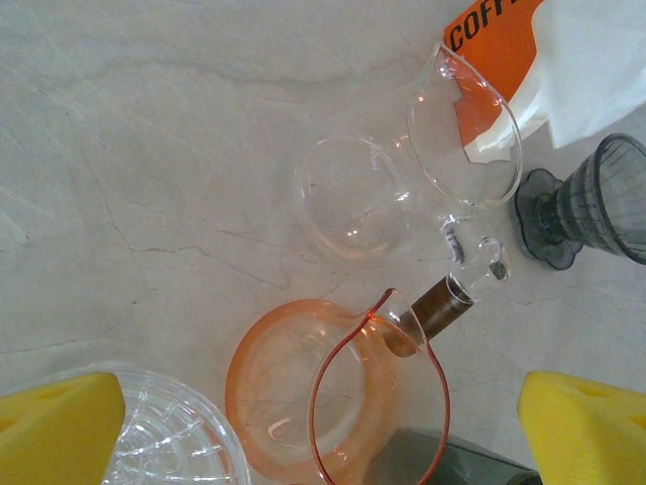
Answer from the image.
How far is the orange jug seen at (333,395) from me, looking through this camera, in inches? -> Roughly 9.9 in.
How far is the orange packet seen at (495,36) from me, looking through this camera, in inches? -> Roughly 12.2 in.
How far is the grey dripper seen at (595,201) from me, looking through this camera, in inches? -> Roughly 11.3 in.
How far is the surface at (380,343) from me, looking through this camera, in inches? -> Roughly 10.1 in.
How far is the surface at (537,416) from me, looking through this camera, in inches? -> Roughly 3.4 in.
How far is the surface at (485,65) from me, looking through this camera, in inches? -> Roughly 12.8 in.
